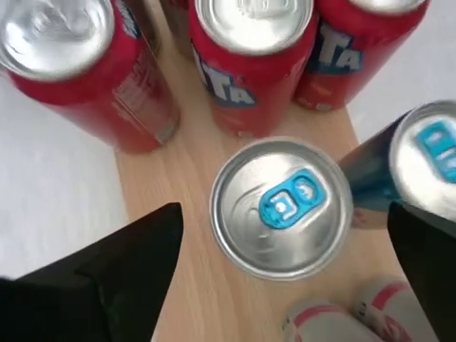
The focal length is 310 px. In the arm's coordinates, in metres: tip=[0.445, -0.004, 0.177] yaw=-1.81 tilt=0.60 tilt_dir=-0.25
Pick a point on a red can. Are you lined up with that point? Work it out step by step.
Red can: at (253, 36)
Spot straight below the gripper: (285, 224)
Gap right in the picture: about -0.012 m
Gap up in the picture: about 0.080 m
Picture right, in the arm's axes = (cos(yaw), sin(yaw)) = (cos(-1.81), sin(-1.81)) = (-0.237, -0.972)
Picture up, in the arm's axes = (-sin(yaw), cos(yaw)) = (0.972, -0.237)
Move = gap right * picture right + gap up * picture up = -0.012 * (-0.237, -0.972) + 0.080 * (0.972, -0.237) = (0.081, -0.007) m
New position = tip + move = (0.445, -0.004) + (0.081, -0.007) = (0.526, -0.011) m
Length of the move = sqrt(0.081^2 + (-0.007)^2) = 0.081 m
Lined up (within 0.02 m)? 0.081 >= 0.02, so no
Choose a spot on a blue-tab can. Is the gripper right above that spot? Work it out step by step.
Blue-tab can: at (439, 164)
Spot straight below the gripper: (285, 224)
Gap right in the picture: about 0.058 m
Gap up in the picture: about 0.021 m
Picture right, in the arm's axes = (cos(yaw), sin(yaw)) = (cos(-1.81), sin(-1.81)) = (-0.237, -0.972)
Picture up, in the arm's axes = (-sin(yaw), cos(yaw)) = (0.972, -0.237)
Move = gap right * picture right + gap up * picture up = 0.058 * (-0.237, -0.972) + 0.021 * (0.972, -0.237) = (0.007, -0.061) m
New position = tip + move = (0.445, -0.004) + (0.007, -0.061) = (0.452, -0.065) m
Length of the move = sqrt(0.007^2 + (-0.061)^2) = 0.061 m
Lined up (within 0.02 m)? 0.061 >= 0.02, so no
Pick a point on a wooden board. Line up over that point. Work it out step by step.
Wooden board: at (225, 307)
Spot straight below the gripper: (285, 224)
Gap right in the picture: about -0.032 m
Gap up in the picture: about -0.052 m
Picture right, in the arm's axes = (cos(yaw), sin(yaw)) = (cos(-1.81), sin(-1.81)) = (-0.237, -0.972)
Picture up, in the arm's axes = (-sin(yaw), cos(yaw)) = (0.972, -0.237)
Move = gap right * picture right + gap up * picture up = -0.032 * (-0.237, -0.972) + (-0.052) * (0.972, -0.237) = (-0.043, 0.043) m
New position = tip + move = (0.445, -0.004) + (-0.043, 0.043) = (0.402, 0.039) m
Length of the move = sqrt((-0.043)^2 + 0.043^2) = 0.061 m
Lined up already (within 0.02 m)? 0.061 >= 0.02, so no
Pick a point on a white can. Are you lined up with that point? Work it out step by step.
White can: at (388, 310)
Spot straight below the gripper: (285, 224)
Gap right in the picture: about 0.069 m
Gap up in the picture: about -0.045 m
Picture right, in the arm's axes = (cos(yaw), sin(yaw)) = (cos(-1.81), sin(-1.81)) = (-0.237, -0.972)
Picture up, in the arm's axes = (-sin(yaw), cos(yaw)) = (0.972, -0.237)
Move = gap right * picture right + gap up * picture up = 0.069 * (-0.237, -0.972) + (-0.045) * (0.972, -0.237) = (-0.060, -0.056) m
New position = tip + move = (0.445, -0.004) + (-0.060, -0.056) = (0.385, -0.060) m
Length of the move = sqrt((-0.060)^2 + (-0.056)^2) = 0.082 m
Lined up (within 0.02 m)? 0.082 >= 0.02, so no
